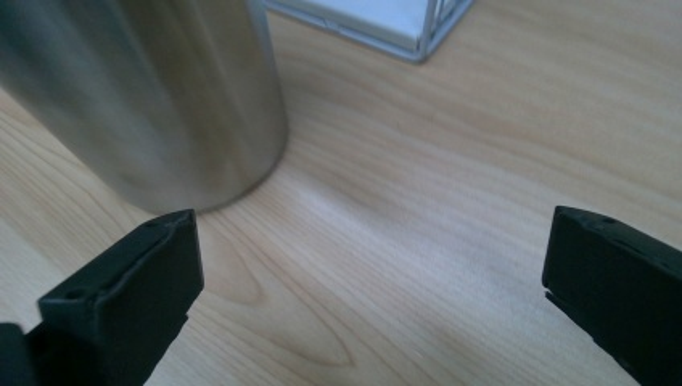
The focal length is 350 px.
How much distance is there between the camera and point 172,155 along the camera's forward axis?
132 mm

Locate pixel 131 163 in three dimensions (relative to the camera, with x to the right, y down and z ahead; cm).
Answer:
(-7.9, -1.1, 13.1)

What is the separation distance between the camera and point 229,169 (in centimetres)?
15.1

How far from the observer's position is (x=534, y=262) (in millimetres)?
147

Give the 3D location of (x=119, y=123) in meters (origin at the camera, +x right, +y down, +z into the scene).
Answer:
(-0.073, -0.023, 0.115)

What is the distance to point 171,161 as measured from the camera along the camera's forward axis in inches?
5.30

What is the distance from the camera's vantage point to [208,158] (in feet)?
0.462

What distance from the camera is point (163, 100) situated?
0.372 ft

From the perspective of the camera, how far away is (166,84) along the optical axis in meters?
0.110

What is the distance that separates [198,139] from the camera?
5.19 inches

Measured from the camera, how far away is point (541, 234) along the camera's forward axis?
6.01 inches

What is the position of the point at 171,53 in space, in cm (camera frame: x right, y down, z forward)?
(-5.1, -4.2, 10.5)

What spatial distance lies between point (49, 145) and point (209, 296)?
0.416ft
